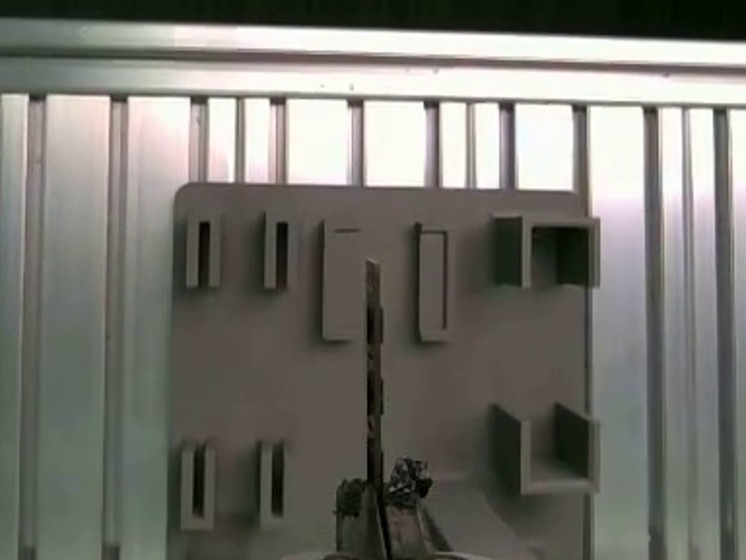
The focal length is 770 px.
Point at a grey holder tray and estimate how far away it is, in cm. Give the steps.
Position in the image: (488, 269)
Edges: (172, 380), (586, 389)
Apparent size = √((586 - 172)² + (389 - 380)²) = 414 px
Physical size ≈ 20.8 cm
Depth = focal length × physical size / apparent size = 770 × 20.8 / 414 = 38.7 cm
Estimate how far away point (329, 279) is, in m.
0.370
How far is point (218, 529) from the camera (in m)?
0.369
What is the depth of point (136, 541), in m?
0.371
